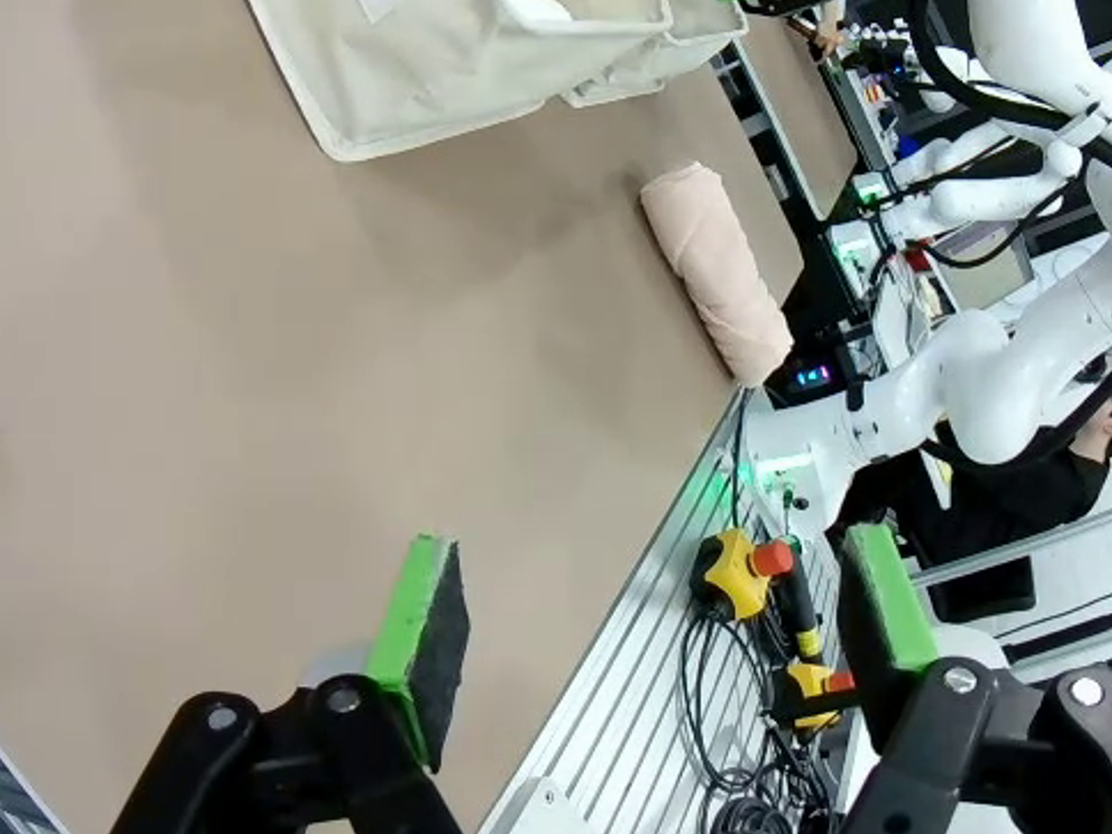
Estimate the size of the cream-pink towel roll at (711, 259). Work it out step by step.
True span ~ 21.2 cm
Edge pixels: (672, 173), (766, 378)
Span in pixels = sqrt((766 - 672)**2 + (378 - 173)**2) = 226 px
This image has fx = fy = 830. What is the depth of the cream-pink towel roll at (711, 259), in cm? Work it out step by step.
Distance = focal length * true span / span in pixels = 830 * 21.2 / 226 = 77.9 cm
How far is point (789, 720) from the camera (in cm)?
87.3
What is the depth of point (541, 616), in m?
0.443
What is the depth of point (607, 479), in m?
0.556
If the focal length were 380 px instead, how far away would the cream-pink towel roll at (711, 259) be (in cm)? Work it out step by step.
Distance = focal length * true span / span in pixels = 380 * 21.2 / 226 = 35.6 cm
